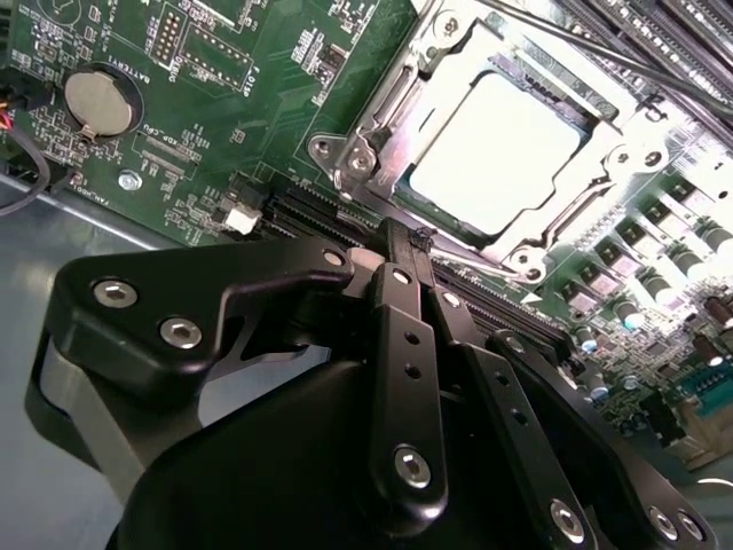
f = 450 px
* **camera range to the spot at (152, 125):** 14.8 centimetres
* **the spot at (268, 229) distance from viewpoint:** 15.9 centimetres
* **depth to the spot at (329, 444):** 7.0 centimetres
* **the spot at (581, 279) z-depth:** 17.7 centimetres
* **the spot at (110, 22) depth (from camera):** 13.1 centimetres
